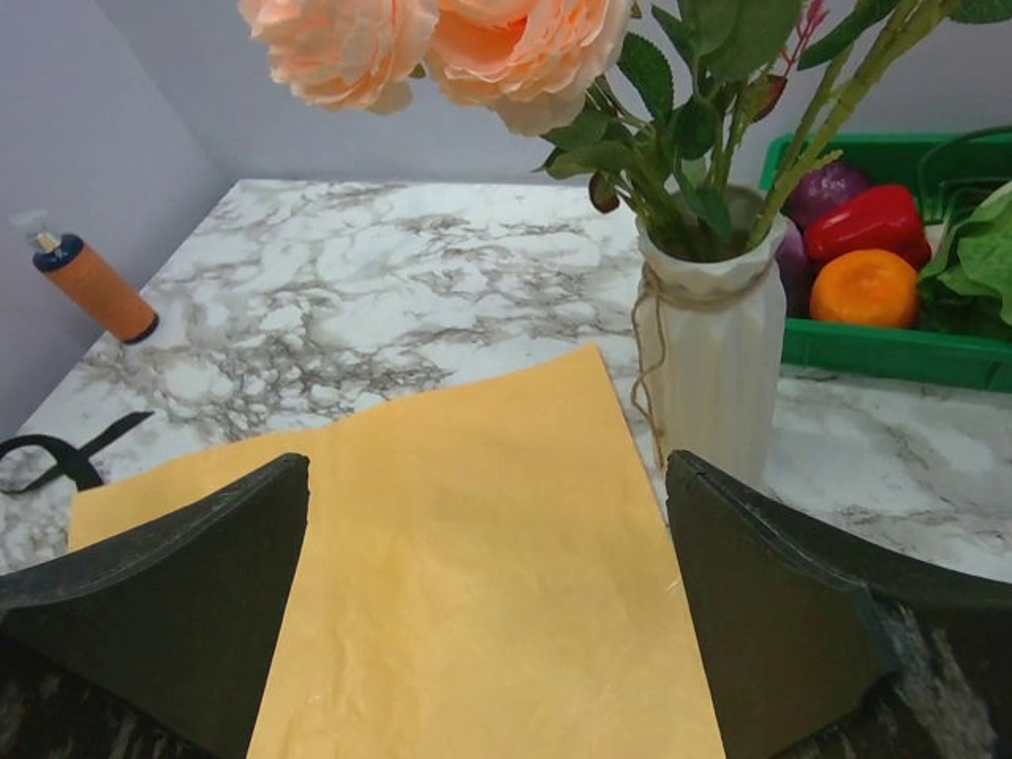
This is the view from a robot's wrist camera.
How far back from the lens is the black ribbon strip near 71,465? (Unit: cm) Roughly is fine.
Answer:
approx. 66 centimetres
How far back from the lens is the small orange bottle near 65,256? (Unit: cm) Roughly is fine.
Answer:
approx. 67 centimetres
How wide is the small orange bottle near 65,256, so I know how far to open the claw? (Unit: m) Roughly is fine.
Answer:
approx. 0.05 metres
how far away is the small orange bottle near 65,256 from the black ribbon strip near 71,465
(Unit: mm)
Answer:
approx. 226 millimetres
